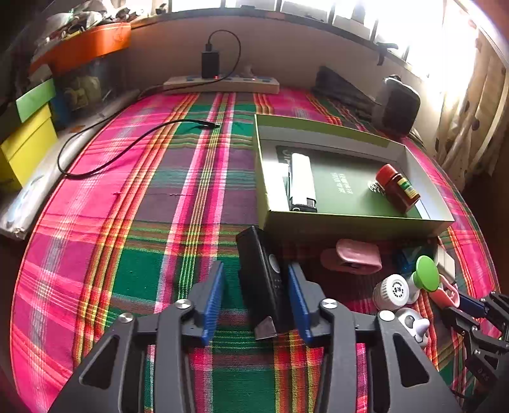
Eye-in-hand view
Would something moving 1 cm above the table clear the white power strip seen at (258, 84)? no
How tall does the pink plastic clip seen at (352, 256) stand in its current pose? 2.5 cm
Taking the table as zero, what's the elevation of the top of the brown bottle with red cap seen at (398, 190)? 3.3 cm
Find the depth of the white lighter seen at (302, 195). 16.1 cm
